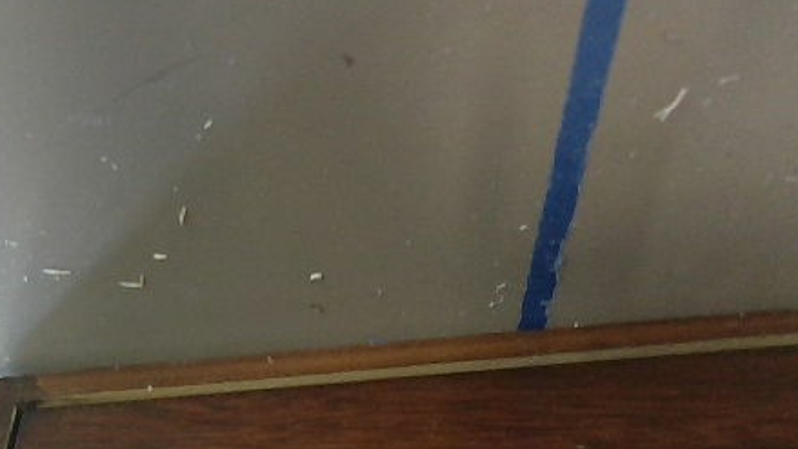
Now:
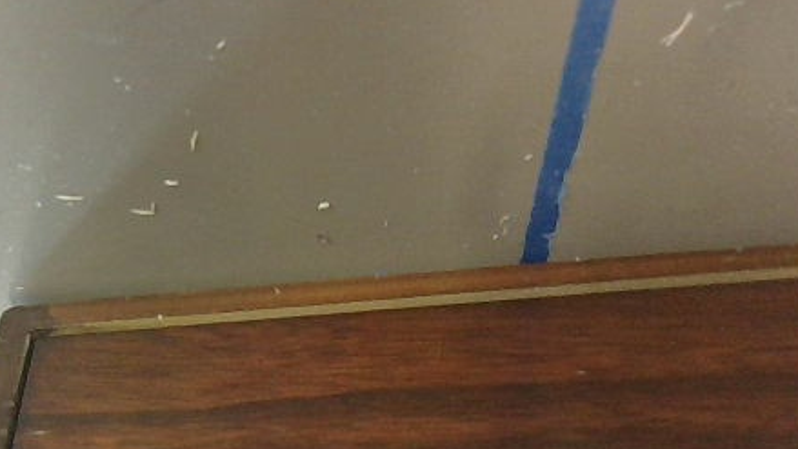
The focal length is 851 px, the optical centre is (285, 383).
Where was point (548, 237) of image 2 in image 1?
[545, 304]
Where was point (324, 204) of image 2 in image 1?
[316, 275]
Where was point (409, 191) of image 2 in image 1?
[403, 262]
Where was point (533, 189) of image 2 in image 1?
[529, 259]
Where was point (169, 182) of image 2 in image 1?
[158, 256]
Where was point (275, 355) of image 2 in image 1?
[267, 429]
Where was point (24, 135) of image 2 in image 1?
[9, 212]
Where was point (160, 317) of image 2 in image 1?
[150, 388]
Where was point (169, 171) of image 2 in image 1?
[158, 245]
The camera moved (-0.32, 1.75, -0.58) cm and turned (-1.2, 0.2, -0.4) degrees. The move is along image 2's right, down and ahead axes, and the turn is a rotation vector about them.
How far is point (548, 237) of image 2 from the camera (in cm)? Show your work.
In image 1: (545, 304)
Lens distortion: small
Without the rotation = (545, 304) rotated by (1.2, -0.2, 0.4) degrees = (543, 288)
Shift in y = 288 - 237 = 51 px
Pixels from centre = 288 - 383 = -95 px
Depth = (focal length · move down - pixels from centre · move ahead) / shift = (851 · 1.75 - (-95) · (-0.58)) / 51 = (1489.25 - 55.1) / 51 = 1434.15 / 51 = 28.1 cm
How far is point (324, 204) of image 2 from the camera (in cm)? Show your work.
In image 1: (316, 275)
Lens distortion: small
Without the rotation = (316, 275) rotated by (1.2, -0.2, 0.4) degrees = (314, 257)
Shift in y = 257 - 204 = 53 px
Pixels from centre = 257 - 383 = -126 px
Depth = (focal length · move down - pixels from centre · move ahead) / shift = (851 · 1.75 - (-126) · (-0.58)) / 53 = (1489.25 - 73.08) / 53 = 1416.17 / 53 = 26.7 cm
